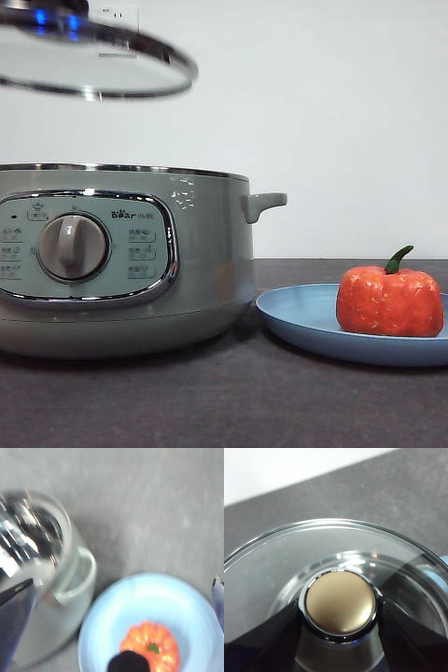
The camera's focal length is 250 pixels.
the plate at (187, 609) left/right from fingers (inches; positive means right) ... 4
pre-approach TCP alignment for the pumpkin at (150, 650) (inches; count right and down as positive) ... (1, 6)
Tool tip up/down in camera frame to the plate at (187, 609) ... down
fingertip plane to the plate at (187, 609) (inches) ... 8
